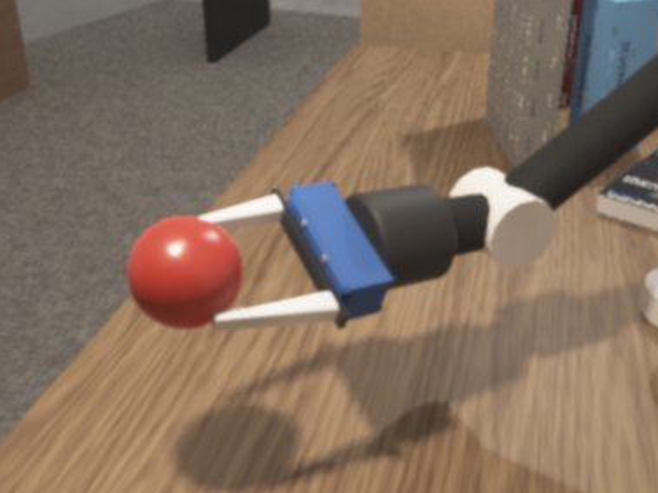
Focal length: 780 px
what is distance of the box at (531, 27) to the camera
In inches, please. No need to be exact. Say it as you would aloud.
Thirty-seven inches
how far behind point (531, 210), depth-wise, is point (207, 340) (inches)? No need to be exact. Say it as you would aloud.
Five inches
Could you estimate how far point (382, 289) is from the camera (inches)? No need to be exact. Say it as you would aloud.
Twenty-one inches
